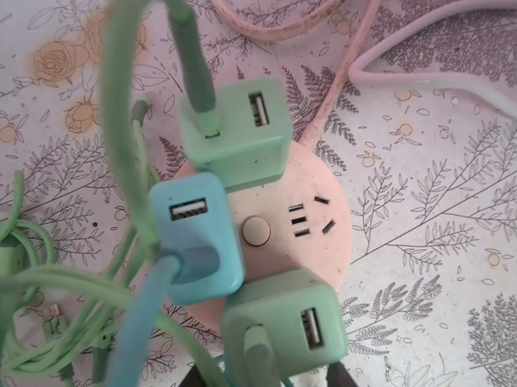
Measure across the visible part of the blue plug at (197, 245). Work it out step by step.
True span ≈ 4.0 cm
Edges: (180, 179), (211, 298)
Span in pixels = sqrt((211 - 180)^2 + (298 - 179)^2) = 123 px
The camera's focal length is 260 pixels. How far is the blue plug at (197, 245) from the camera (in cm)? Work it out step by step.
Distance = focal length * true span / span in pixels = 260 * 4.0 / 123 = 8.5 cm
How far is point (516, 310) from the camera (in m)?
0.164
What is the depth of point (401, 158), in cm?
17.1
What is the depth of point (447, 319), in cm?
16.2
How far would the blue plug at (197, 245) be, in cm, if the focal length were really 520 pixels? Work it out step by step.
Distance = focal length * true span / span in pixels = 520 * 4.0 / 123 = 16.9 cm
